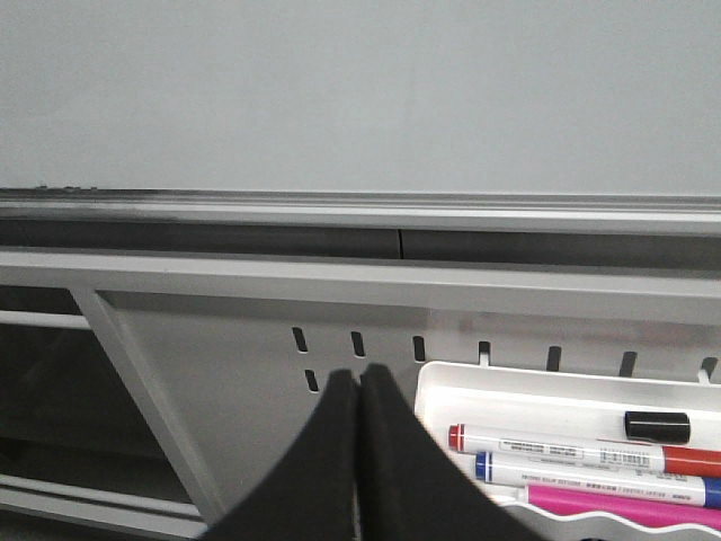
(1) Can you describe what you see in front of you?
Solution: I see a grey metal frame with a row of dark slots, below a large plain pale surface. On the right, a white tray holds several marker pens and a small black piece. My dark gripper is at the bottom of the view.
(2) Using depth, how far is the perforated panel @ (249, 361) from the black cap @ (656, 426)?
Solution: The distance is about 25.7 cm.
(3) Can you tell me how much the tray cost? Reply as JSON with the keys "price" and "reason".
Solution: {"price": null, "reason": "I can't tell the price of the tray from a photo."}
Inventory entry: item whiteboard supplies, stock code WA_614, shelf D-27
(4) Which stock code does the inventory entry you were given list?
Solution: WA_614
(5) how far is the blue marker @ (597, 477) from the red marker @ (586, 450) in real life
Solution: It's about 1.5 cm.
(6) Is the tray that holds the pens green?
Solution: No, the tray is white.
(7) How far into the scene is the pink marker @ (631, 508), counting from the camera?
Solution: 27.7 cm or so.
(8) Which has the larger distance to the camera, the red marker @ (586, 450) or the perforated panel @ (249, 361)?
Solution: Farther: the perforated panel
